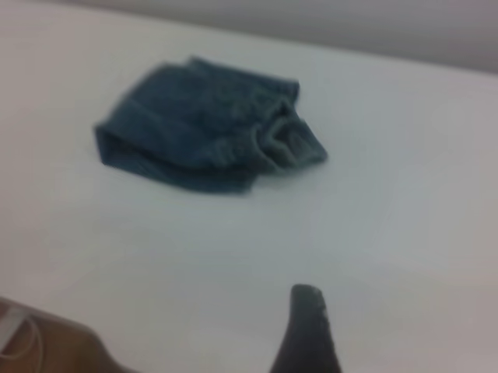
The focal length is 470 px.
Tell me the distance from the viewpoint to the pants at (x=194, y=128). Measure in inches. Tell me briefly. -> In this image, the depth of the pants at (x=194, y=128) is roughly 25.2 in.
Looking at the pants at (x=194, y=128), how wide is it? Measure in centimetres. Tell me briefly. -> From the image, the width of the pants at (x=194, y=128) is estimated at 30.7 cm.
